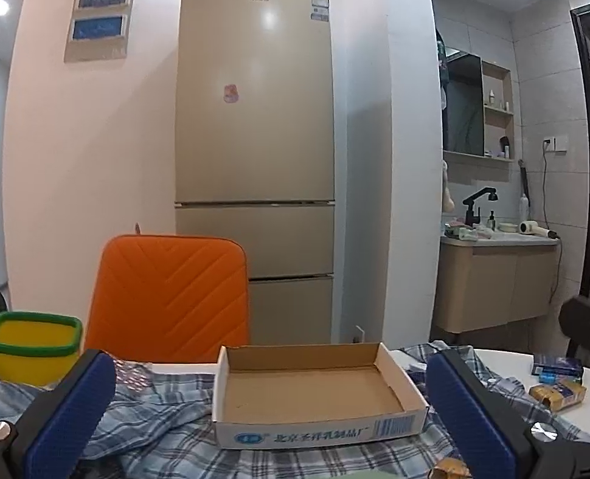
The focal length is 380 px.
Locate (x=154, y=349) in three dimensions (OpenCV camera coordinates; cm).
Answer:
(-30.0, 23.6, 73.7)

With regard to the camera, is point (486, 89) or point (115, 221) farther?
point (486, 89)

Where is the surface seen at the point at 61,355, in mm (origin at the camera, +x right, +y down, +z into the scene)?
(-290, 146, 386)

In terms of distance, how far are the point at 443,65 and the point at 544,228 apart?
1.183 meters

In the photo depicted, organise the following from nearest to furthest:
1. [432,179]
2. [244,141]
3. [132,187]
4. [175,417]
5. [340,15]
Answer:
[175,417] < [244,141] < [432,179] < [132,187] < [340,15]

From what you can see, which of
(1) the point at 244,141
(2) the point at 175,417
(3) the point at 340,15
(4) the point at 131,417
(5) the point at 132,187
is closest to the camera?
(4) the point at 131,417

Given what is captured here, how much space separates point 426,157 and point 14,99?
6.278 feet

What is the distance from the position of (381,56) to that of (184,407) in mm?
1446

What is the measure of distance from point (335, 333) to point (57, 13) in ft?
7.271

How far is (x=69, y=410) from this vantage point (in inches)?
2.91

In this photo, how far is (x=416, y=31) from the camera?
132.4 cm

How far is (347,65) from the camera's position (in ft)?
5.630

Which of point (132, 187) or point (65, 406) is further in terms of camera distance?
point (132, 187)

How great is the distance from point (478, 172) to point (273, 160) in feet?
4.564

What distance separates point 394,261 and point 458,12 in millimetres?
1671

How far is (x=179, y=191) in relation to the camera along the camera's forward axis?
1124 mm

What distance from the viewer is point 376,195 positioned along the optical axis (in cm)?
152.1

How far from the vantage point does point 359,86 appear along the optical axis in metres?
1.602

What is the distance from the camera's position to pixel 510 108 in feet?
6.369

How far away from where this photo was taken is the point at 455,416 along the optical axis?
89mm

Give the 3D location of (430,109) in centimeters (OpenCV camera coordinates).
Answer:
(55.1, -52.1, 137.8)

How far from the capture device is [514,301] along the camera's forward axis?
1.613 metres

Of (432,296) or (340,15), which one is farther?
(340,15)
